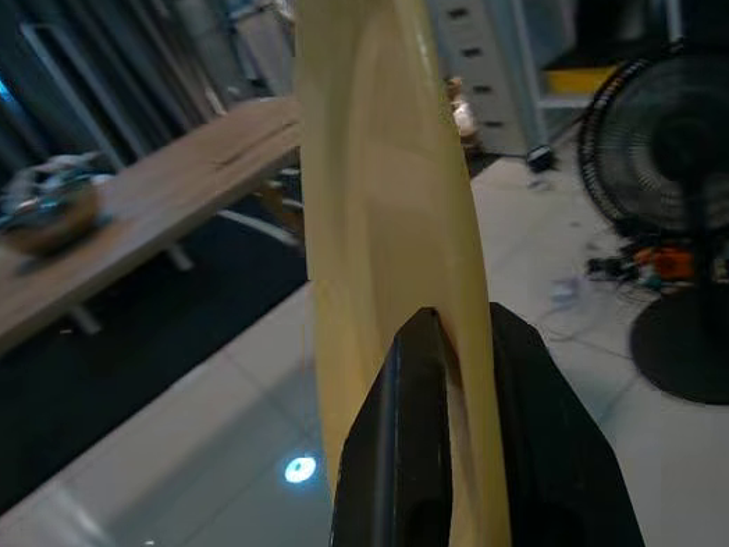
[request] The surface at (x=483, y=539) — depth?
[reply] 69 millimeters
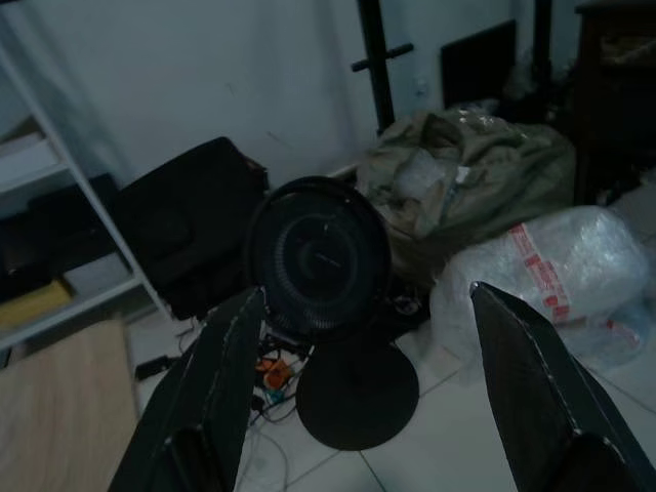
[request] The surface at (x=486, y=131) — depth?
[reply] 1170 millimeters
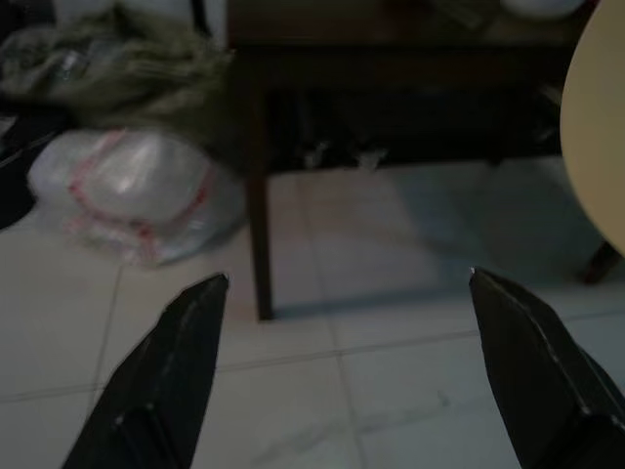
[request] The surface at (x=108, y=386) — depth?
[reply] 73 millimeters
